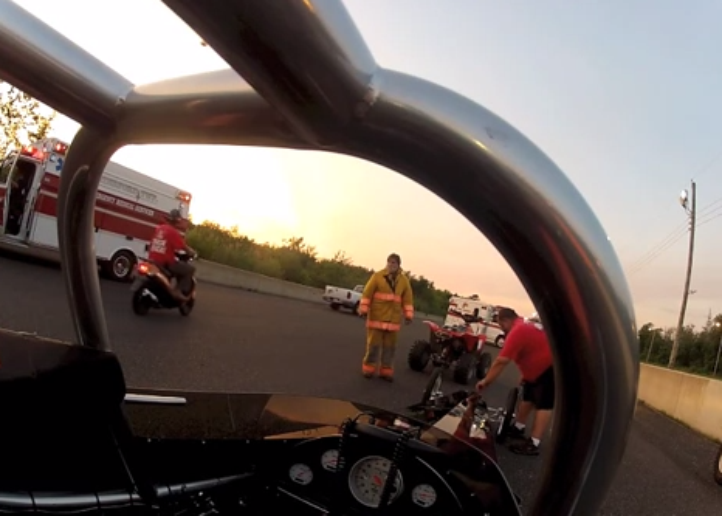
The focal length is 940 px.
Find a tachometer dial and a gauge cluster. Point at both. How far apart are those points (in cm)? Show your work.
Tachometer dial: at (372, 481), depth ≈ 211.4 cm
Gauge cluster: at (366, 478), depth ≈ 211.5 cm
Gap in the image plane ≈ 1.5 cm
Depth gap = 211.5 − 211.4 = 0.1 cm
Straight-line distance = √(gap in the image plane² + depth gap²) = √(1.5² + 0.1²) = 1.5 cm
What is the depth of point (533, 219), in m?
1.91
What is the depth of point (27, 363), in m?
2.04
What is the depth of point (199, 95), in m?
1.93
